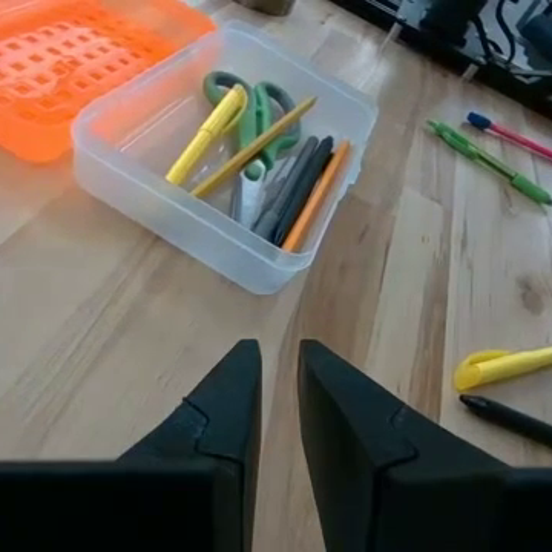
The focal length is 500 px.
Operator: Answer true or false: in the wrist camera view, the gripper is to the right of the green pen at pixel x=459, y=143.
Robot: false
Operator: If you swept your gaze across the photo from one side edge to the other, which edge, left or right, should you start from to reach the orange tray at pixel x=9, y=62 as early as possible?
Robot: left
